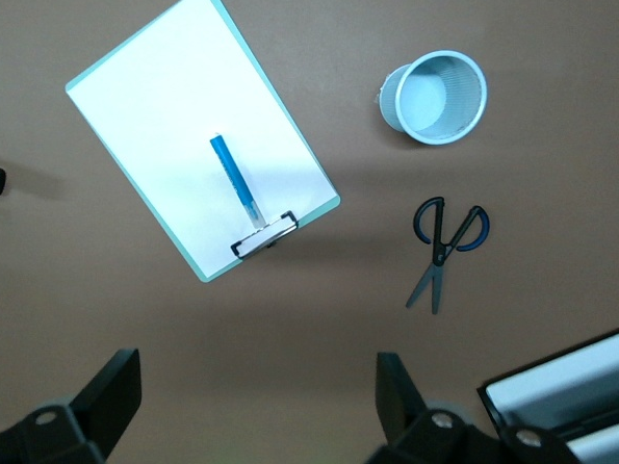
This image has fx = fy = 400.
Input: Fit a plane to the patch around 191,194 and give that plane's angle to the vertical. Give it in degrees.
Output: 90
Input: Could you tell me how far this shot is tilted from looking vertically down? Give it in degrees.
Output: 16
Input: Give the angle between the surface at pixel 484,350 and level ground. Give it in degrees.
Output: 0
